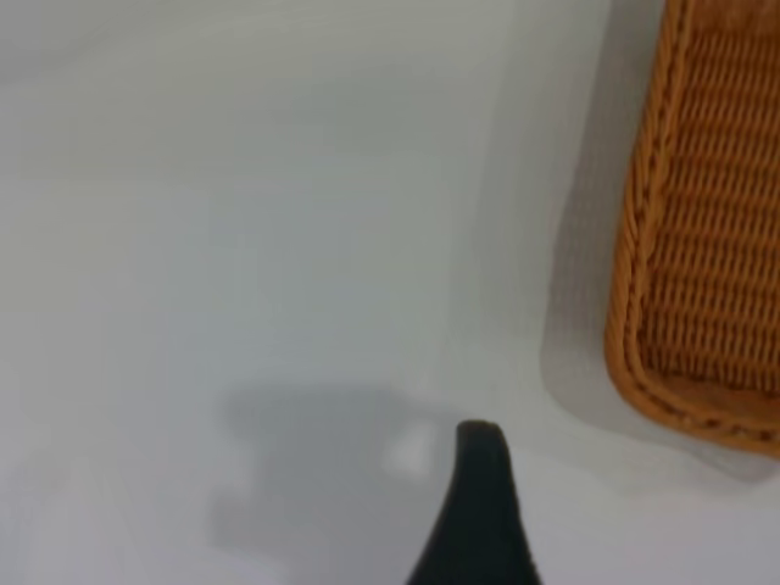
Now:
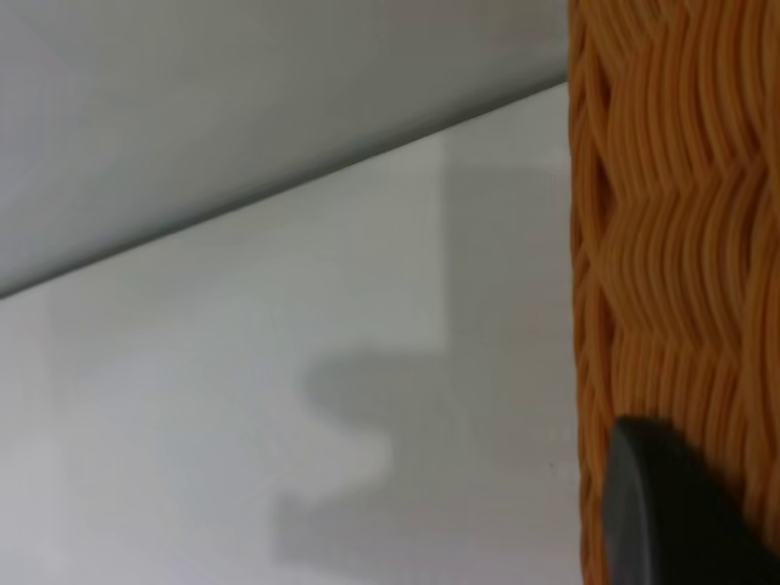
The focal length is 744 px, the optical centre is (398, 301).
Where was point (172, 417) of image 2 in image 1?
[328, 18]
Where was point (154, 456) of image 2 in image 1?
[310, 39]
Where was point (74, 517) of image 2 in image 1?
[247, 62]
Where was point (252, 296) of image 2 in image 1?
out of view
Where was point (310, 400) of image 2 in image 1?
[425, 35]
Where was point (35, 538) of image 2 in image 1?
[217, 67]
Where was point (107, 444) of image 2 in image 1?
[280, 22]
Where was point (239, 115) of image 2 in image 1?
out of view
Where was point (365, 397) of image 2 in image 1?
[463, 44]
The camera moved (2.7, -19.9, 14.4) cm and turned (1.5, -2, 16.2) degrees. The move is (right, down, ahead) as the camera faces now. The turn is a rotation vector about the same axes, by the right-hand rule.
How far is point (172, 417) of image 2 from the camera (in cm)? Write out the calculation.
Same point in image 1: (328, 18)
Lens distortion: small
With the camera's turn undone = (328, 18) rotated by (-1.5, 2, -16.2) degrees = (282, 68)
Shift in y = 68 - 417 = -349 px
Pixels from centre = 68 - 301 = -233 px
Depth = (focal length * move down - pixels from centre * move ahead) / shift = (744 * (-19.9) - (-233) * 14.4) / (-349) = (-14805.6 - (-3355.2)) / (-349) = -11450.4 / (-349) = 32.8 cm
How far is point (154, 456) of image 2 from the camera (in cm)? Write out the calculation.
Same point in image 1: (310, 39)
Lens distortion: small
With the camera's turn undone = (310, 39) rotated by (-1.5, 2, -16.2) degrees = (271, 92)
Shift in y = 92 - 456 = -364 px
Pixels from centre = 92 - 301 = -209 px
Depth = (focal length * move down - pixels from centre * move ahead) / shift = (744 * (-19.9) - (-209) * 14.4) / (-364) = (-14805.6 - (-3009.6)) / (-364) = -11796 / (-364) = 32.4 cm
